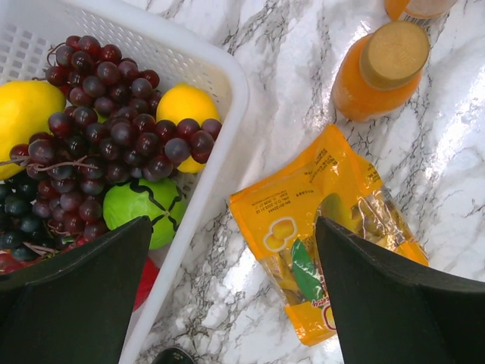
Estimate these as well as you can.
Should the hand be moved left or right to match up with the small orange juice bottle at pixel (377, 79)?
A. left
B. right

B

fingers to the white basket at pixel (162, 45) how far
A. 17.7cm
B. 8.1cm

A

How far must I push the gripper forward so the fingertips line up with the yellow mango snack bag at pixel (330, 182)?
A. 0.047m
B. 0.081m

B

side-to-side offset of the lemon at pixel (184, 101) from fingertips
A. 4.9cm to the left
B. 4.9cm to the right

A

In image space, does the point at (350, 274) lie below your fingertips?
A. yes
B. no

A

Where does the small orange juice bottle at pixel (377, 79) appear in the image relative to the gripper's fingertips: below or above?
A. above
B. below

A

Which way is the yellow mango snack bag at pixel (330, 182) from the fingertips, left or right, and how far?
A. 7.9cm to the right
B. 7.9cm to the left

A

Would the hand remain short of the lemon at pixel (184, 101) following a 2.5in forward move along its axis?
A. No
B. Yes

B

